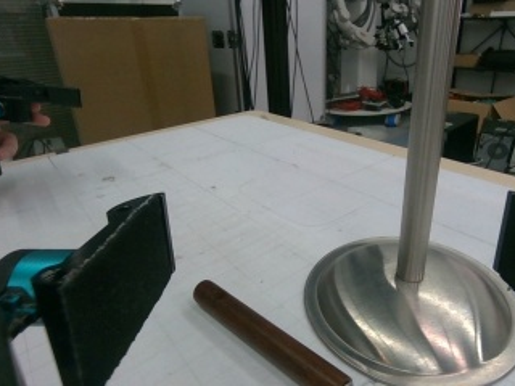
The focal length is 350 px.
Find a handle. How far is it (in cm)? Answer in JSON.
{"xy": [266, 338], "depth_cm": 20.2}
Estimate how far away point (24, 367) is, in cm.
20.9
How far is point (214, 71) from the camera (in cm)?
250.4
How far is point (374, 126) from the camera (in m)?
3.01
